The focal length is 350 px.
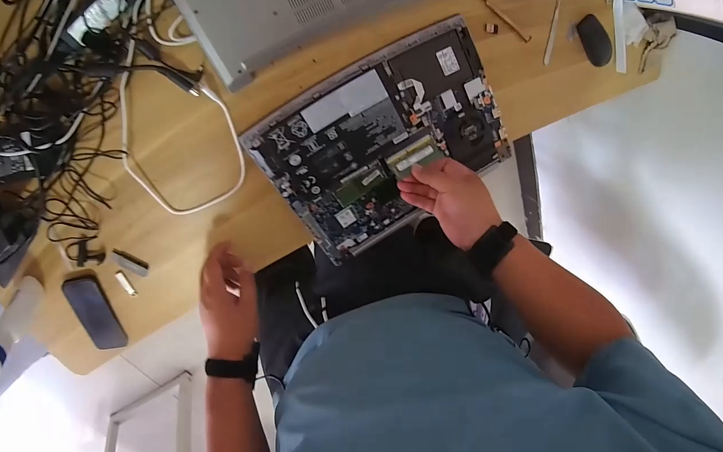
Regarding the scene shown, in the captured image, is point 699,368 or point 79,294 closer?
point 79,294

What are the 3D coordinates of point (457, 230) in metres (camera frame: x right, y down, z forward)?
(0.117, 0.004, 0.419)

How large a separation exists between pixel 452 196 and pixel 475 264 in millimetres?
85

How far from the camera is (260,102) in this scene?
39.3 cm

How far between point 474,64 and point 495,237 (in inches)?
9.27

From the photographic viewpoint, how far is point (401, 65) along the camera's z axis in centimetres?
40.0

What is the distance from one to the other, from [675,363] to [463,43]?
2.740 ft

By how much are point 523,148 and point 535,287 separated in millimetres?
1100

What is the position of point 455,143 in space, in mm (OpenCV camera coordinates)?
(130, -118, 473)

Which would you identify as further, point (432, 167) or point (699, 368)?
point (699, 368)

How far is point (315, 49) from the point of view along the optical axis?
38.0cm

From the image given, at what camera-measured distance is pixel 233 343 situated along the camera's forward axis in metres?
0.383

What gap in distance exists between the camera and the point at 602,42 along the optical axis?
445 mm

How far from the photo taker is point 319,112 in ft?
1.319

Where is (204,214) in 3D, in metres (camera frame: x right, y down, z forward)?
(-0.208, -0.018, 0.433)

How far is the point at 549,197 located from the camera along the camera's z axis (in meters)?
1.231

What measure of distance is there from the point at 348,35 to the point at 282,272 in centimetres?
51.2

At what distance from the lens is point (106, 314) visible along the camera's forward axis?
435 millimetres

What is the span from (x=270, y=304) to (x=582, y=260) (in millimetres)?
994

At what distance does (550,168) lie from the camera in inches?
45.19
